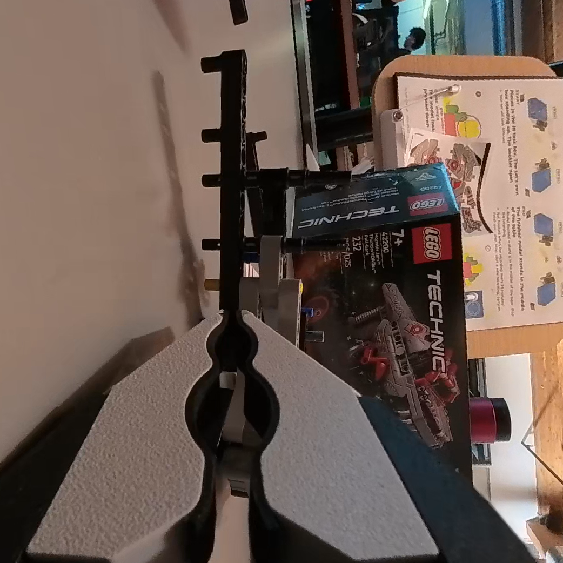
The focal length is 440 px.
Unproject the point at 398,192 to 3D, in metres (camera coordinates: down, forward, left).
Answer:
(-0.075, 0.430, -0.102)

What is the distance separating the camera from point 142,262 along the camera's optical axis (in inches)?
5.40

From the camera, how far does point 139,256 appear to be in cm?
13.5

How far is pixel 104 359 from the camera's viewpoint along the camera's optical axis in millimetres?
109

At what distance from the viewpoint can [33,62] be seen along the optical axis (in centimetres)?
10.2

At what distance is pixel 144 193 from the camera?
5.73 inches

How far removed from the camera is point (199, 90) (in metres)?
0.21

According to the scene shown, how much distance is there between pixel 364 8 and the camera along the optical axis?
219.0 centimetres

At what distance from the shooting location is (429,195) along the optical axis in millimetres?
417

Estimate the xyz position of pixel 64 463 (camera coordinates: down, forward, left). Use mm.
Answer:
(33, 70, 39)

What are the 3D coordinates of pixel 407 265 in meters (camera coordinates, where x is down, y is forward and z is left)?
(-0.009, 0.395, -0.104)

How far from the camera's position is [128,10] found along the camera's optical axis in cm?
15.5
